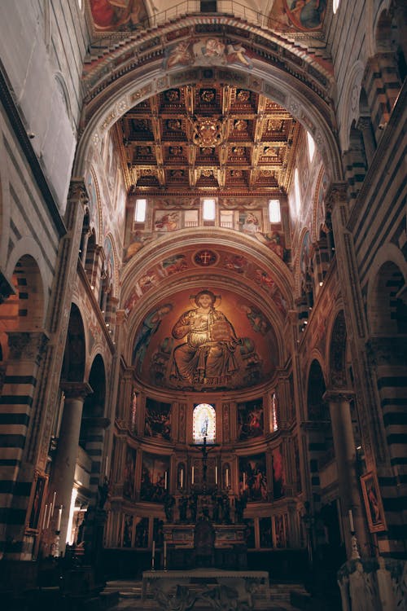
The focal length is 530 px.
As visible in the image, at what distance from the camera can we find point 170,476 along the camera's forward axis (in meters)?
28.4

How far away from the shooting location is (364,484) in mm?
12375

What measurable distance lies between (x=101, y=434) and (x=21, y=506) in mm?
9679

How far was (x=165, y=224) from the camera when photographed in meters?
26.9

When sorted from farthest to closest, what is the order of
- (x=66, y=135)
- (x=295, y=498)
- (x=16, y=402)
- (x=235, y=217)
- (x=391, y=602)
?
1. (x=235, y=217)
2. (x=295, y=498)
3. (x=66, y=135)
4. (x=16, y=402)
5. (x=391, y=602)

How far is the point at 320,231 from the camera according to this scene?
1997cm

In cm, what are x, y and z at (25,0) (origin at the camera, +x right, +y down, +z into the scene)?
(-421, -722, 1247)

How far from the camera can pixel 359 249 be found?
1402 centimetres

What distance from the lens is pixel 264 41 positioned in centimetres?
1892

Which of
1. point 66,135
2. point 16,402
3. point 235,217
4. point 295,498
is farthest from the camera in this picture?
point 235,217

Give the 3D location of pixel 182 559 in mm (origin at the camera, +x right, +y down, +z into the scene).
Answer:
(-673, 8218, 17062)

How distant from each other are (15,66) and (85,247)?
23.7ft

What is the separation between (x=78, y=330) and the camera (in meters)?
17.6

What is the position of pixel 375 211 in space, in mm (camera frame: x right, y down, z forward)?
(4187, -2287, 12805)

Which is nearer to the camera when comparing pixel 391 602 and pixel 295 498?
pixel 391 602

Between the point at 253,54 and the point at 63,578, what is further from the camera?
the point at 253,54

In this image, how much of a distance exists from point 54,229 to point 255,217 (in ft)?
47.6

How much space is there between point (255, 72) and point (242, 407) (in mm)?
17939

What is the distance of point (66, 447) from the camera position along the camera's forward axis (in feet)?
52.9

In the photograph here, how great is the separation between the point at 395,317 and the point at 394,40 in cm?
702

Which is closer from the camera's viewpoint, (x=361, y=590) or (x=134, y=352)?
(x=361, y=590)

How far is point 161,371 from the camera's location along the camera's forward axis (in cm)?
3042

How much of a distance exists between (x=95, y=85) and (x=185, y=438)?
19.2 m
